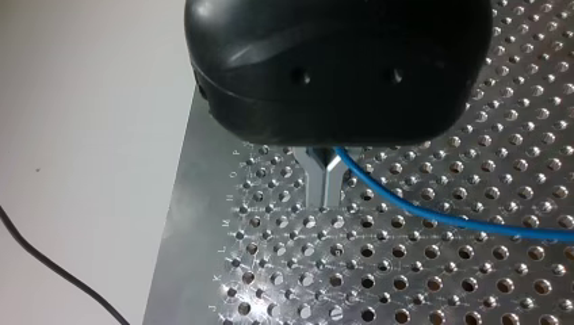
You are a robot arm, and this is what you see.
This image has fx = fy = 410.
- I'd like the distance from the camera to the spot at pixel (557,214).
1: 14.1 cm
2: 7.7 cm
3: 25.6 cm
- 3
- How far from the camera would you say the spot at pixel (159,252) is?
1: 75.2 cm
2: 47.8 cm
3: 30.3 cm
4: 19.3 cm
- 3
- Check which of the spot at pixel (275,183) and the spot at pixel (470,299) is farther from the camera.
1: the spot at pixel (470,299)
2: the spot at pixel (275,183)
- 2
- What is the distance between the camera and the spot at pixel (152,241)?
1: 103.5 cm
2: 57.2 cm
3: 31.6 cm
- 3
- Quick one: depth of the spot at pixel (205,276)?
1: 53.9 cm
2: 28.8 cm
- 2
